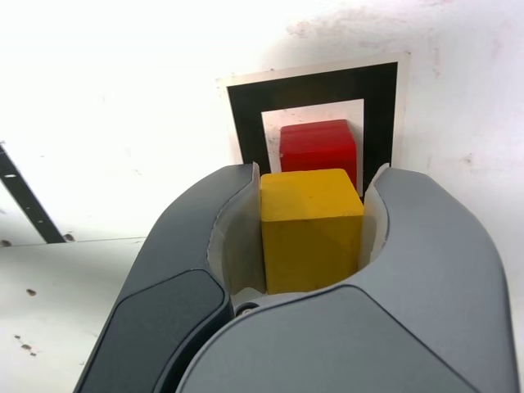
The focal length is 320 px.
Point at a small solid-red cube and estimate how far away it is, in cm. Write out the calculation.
Location: (321, 145)
Edge pixels: (280, 154), (356, 154)
Span in pixels = 356 - 280 = 76 px
Actual span ≈ 3.9 cm
Distance from the camera = focal length · actual span / span in pixels = 320 · 3.9 / 76 = 16.4 cm
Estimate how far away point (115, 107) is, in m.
0.203
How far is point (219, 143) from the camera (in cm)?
21.1
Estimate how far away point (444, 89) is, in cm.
18.1
